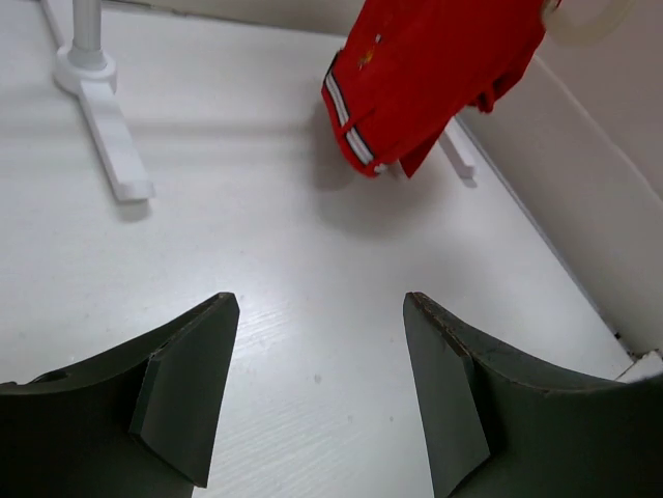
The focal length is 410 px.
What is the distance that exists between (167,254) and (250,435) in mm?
182

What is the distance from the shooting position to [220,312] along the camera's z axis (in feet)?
0.422

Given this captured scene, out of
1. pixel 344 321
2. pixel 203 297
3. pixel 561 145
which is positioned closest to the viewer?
pixel 203 297

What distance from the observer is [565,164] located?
66.6 cm

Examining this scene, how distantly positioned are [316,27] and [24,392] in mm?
802

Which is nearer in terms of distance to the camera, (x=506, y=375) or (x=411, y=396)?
(x=506, y=375)

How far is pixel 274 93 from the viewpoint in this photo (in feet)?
1.890

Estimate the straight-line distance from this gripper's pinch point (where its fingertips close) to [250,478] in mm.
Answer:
238

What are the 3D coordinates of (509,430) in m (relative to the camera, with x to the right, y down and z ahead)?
(0.027, 0.027, 0.062)

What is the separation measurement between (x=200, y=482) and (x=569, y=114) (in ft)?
2.428

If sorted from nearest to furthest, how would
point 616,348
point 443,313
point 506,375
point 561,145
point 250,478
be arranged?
point 506,375
point 443,313
point 250,478
point 616,348
point 561,145

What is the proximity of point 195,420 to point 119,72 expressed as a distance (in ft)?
1.659

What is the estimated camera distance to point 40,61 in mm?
441

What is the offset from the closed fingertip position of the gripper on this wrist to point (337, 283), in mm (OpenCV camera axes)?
(9, 16, 300)

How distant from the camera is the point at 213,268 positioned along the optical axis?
1.304ft

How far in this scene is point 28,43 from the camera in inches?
17.58

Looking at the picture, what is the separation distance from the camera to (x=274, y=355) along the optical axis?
14.81 inches

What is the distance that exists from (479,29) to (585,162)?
1.257 ft

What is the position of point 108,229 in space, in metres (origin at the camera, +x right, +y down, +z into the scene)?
(-0.210, -0.023, 0.373)

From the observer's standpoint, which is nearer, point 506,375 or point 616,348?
point 506,375

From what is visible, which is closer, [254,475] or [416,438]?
[254,475]

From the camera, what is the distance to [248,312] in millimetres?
388

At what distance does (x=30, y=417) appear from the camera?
0.163 feet

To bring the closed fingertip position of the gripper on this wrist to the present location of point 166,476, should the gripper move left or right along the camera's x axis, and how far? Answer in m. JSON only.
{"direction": "left", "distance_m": 0.031}

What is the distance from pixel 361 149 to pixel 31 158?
0.327 metres

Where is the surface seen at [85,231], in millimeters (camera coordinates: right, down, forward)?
(-225, -21, 364)

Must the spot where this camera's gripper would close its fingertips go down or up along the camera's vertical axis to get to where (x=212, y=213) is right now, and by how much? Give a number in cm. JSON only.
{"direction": "up", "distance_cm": 6.0}
